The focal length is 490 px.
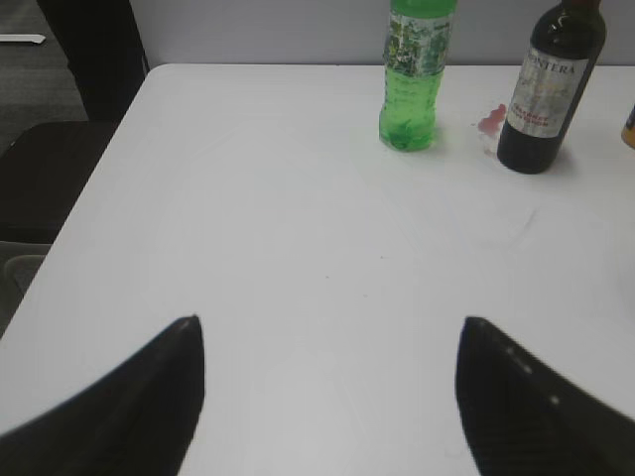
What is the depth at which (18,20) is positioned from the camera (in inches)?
91.83

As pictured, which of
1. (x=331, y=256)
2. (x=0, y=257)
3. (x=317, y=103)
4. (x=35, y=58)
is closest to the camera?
(x=331, y=256)

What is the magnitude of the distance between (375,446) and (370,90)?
43.0 centimetres

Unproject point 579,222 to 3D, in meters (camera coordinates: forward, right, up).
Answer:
(0.448, 0.237, 0.001)

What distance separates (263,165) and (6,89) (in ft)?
6.208

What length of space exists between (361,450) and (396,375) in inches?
2.31

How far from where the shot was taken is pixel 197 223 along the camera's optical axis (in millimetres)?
465

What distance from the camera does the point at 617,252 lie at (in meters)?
0.423

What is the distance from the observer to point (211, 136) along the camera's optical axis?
0.559 metres

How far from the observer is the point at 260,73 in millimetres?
650

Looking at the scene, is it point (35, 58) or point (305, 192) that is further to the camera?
point (35, 58)

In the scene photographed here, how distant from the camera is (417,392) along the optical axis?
1.133ft

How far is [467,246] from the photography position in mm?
435

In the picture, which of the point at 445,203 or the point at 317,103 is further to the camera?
the point at 317,103

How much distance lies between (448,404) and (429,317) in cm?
6.9

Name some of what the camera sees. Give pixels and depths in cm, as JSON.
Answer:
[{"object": "light green plastic bottle", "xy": [416, 74], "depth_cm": 45.5}, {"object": "white table", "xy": [298, 259], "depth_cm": 43.1}, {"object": "red wine", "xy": [550, 88], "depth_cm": 42.5}]

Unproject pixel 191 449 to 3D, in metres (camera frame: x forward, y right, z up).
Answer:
(0.324, -0.085, -0.149)

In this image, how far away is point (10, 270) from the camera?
869 millimetres
